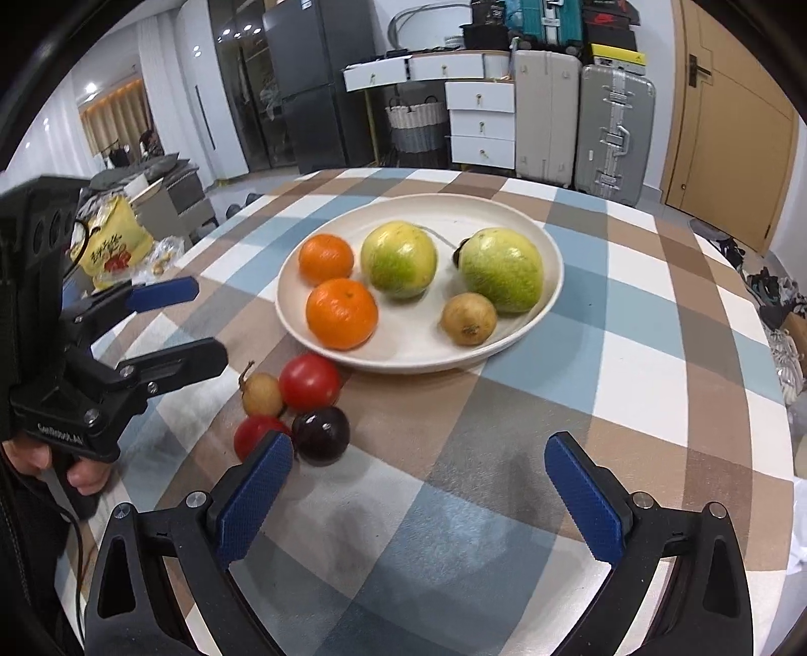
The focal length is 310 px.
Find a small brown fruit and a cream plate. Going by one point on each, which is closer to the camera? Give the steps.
Small brown fruit: pixel (469, 319), depth ~ 15.7 cm
Cream plate: pixel (412, 328), depth ~ 18.9 cm
Comparison: 15.7 < 18.9
Closer to the camera: small brown fruit
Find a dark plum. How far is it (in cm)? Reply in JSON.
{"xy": [321, 435], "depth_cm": 12.9}
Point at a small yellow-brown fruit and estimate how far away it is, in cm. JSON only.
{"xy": [262, 393], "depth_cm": 14.5}
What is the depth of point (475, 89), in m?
1.073
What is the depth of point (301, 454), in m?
0.132
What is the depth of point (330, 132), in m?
1.592
